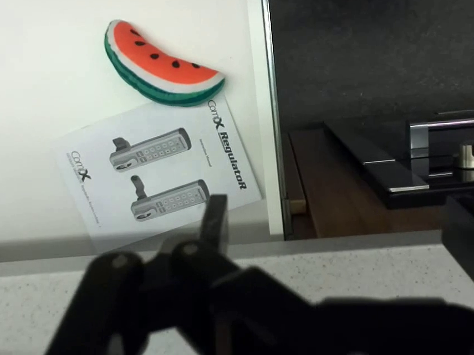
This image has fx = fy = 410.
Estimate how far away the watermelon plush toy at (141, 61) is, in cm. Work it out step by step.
Physical span ≈ 12.6 cm
Edges: (104, 41), (209, 98)
Apparent span = √((209 − 104)² + (98 − 41)²) = 119 px
Distance from the camera = focal length × physical span / apparent span = 410 × 12.6 / 119 = 43.4 cm
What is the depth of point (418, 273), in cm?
32.2
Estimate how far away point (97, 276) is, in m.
0.10
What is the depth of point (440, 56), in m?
1.12
